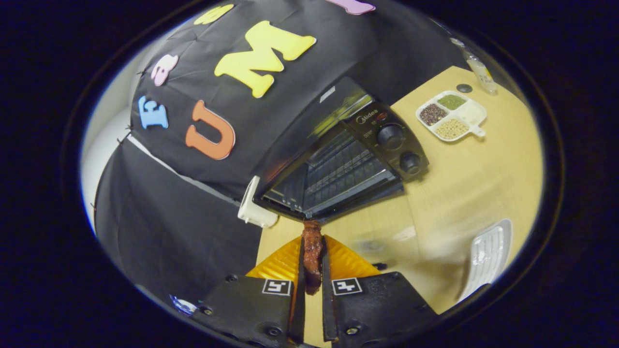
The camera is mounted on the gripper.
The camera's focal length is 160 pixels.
The distance of the black toaster oven near (367, 145) from point (327, 253) is about 16.6cm.
Point (275, 131) and point (311, 131) are 41.6cm apart.
Of the black toaster oven near (367, 145) and point (327, 253), the one sitting further away is the black toaster oven near (367, 145).
Seen from the camera, point (341, 236) lies at a depth of 33.0cm.
The straight-line distance between point (341, 236) and point (360, 96) is 32.1cm.
Measured from the camera, point (311, 131) is 24.9cm away.
Point (275, 131) has a depth from the camera of 61.2cm.
